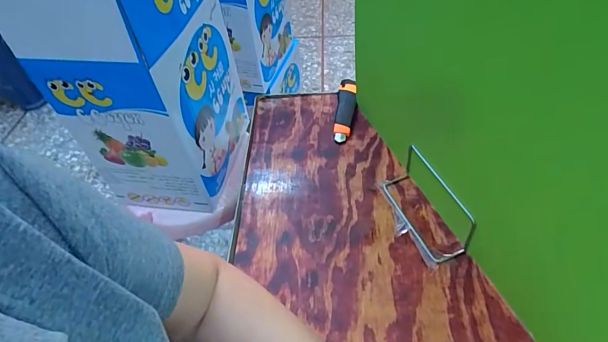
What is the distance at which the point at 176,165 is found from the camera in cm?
74.4

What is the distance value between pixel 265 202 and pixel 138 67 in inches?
10.94

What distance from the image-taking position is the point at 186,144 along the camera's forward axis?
2.349 ft

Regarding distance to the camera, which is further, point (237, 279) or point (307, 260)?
point (307, 260)

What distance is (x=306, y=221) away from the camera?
58.4cm

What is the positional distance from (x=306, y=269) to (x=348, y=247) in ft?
0.219

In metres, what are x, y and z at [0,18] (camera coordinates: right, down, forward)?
(-0.431, -0.217, 0.562)

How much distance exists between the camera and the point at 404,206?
58.4 centimetres

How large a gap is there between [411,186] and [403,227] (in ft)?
0.262

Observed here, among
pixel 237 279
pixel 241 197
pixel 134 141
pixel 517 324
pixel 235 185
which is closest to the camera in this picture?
pixel 237 279

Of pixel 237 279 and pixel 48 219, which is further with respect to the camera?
pixel 237 279

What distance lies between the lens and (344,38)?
208.6cm

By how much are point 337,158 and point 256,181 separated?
0.140 metres

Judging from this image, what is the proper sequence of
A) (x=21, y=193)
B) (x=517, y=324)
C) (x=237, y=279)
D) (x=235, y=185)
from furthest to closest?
(x=235, y=185) > (x=517, y=324) > (x=237, y=279) > (x=21, y=193)

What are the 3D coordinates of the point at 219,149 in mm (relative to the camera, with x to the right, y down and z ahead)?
(-183, -46, 848)

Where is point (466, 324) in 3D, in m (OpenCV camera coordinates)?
(0.195, 0.185, 0.463)

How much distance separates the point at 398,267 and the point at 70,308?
0.401 meters

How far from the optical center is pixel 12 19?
56.7cm

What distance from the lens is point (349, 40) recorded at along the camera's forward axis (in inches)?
81.83

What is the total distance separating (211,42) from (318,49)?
4.414 ft

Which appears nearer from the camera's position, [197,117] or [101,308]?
[101,308]

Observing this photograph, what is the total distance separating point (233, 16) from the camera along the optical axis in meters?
1.055

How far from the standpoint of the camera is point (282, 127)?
2.397 ft
